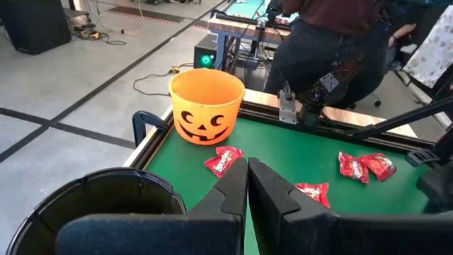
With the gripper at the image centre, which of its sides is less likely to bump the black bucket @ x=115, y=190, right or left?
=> right
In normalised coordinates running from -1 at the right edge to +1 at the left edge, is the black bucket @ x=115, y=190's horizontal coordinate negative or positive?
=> positive
